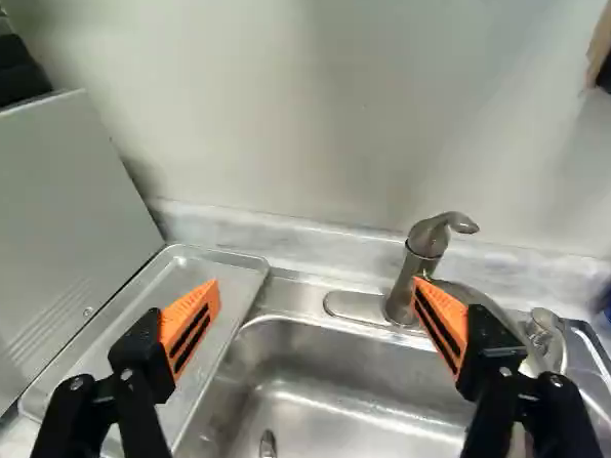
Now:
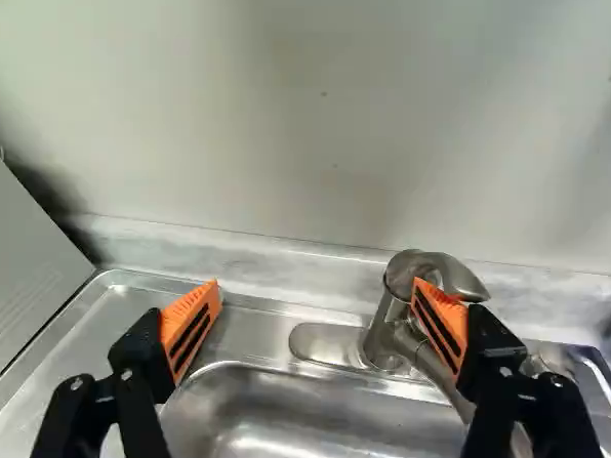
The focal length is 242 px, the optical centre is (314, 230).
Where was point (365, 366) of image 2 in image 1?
[386, 322]
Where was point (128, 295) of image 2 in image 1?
[188, 266]
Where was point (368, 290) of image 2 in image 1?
[389, 266]
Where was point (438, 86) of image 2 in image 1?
[448, 102]
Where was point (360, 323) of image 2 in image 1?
[381, 292]
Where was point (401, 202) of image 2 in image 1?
[419, 190]
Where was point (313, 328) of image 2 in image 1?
[342, 294]
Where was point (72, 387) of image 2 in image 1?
on the gripper
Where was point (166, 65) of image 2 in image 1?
[252, 83]
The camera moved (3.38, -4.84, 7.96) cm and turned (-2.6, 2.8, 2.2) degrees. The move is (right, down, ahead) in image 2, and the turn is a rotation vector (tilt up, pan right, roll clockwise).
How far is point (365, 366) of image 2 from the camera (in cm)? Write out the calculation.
In image 1: (386, 322)
Lens distortion: small
Without the rotation = (386, 322) rotated by (2.6, -2.8, -2.2) degrees = (375, 306)
Shift in y = 306 - 366 = -60 px
Pixels from centre = 306 - 230 = 76 px
Depth = (focal length * move down - pixels from centre * move ahead) / shift = (242 * (-4.84) - 76 * 7.96) / (-60) = (-1171.28 - 604.96) / (-60) = -1776.24 / (-60) = 29.6 cm
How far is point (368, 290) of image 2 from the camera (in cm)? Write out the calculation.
In image 1: (389, 266)
Lens distortion: small
Without the rotation = (389, 266) rotated by (2.6, -2.8, -2.2) degrees = (377, 252)
Shift in y = 252 - 290 = -38 px
Pixels from centre = 252 - 230 = 22 px
Depth = (focal length * move down - pixels from centre * move ahead) / shift = (242 * (-4.84) - 22 * 7.96) / (-38) = (-1171.28 - 175.12) / (-38) = -1346.4 / (-38) = 35.4 cm
